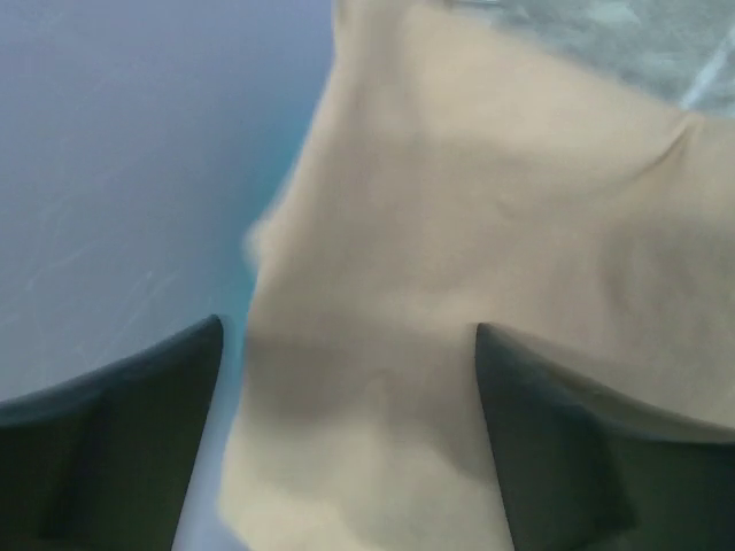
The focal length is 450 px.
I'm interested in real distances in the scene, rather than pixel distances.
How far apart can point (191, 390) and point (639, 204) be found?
15.8 cm

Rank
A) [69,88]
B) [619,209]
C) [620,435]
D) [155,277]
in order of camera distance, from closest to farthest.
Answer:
[620,435], [69,88], [619,209], [155,277]

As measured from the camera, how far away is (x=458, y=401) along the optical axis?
151 mm

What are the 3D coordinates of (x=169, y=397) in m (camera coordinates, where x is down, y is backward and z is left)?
(0.029, -0.109, 0.048)

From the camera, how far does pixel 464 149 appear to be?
0.160m

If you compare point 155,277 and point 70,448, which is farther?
point 155,277

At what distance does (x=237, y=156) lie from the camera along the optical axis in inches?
7.75

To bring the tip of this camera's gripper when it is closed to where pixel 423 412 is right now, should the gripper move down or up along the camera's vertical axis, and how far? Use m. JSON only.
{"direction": "down", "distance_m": 0.028}

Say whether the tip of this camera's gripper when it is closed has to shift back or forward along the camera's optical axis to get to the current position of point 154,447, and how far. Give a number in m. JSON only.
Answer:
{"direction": "back", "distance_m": 0.047}

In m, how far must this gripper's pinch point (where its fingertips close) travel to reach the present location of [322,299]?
0.016

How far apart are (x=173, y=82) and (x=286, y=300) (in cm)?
8.8

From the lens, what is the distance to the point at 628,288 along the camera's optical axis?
15.3cm

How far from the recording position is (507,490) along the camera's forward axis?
115 millimetres

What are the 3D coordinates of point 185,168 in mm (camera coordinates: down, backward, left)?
(-43, -176, 71)

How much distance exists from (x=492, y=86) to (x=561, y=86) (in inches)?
1.01

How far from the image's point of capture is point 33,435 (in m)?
0.065

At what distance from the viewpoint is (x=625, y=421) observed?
0.070 metres

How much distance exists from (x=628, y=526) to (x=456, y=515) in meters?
0.089

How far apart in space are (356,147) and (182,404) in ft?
0.336

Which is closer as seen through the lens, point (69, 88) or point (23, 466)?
point (23, 466)

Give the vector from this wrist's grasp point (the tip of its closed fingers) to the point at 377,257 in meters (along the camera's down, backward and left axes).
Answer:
(-0.025, -0.009, -0.010)

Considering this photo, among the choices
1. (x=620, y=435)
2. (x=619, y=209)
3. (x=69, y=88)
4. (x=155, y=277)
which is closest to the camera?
(x=620, y=435)

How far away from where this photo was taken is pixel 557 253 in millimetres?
157

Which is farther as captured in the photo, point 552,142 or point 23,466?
point 552,142

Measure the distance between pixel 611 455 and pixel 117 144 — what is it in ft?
0.536

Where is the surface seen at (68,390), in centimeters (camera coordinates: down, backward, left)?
(2.2, -8.7, 5.8)

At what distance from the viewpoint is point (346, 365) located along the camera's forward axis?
0.514 feet
